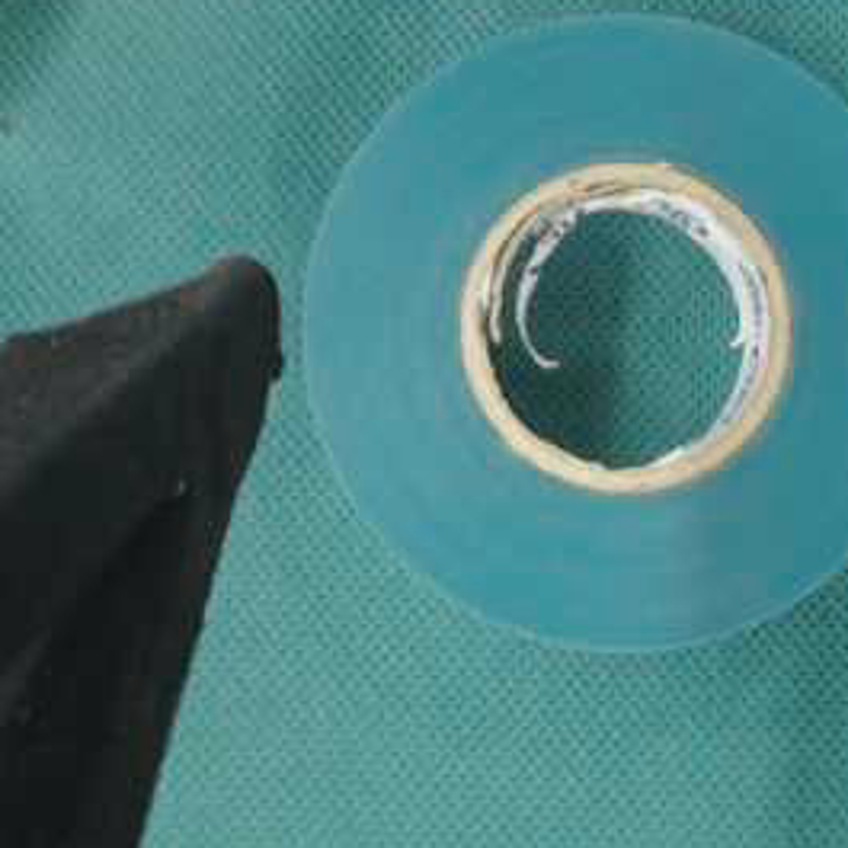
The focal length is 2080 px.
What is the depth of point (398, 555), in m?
0.227
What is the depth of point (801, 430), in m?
0.231
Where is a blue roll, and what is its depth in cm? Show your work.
Location: (673, 120)
Edges: (584, 644), (638, 16)
Apparent span = √((638 − 584)² + (644 − 16)²) = 630 px
True span ≈ 7.0 cm
Depth = focal length × true span / apparent span = 2080 × 7.0 / 630 = 23.1 cm
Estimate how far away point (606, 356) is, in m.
0.246
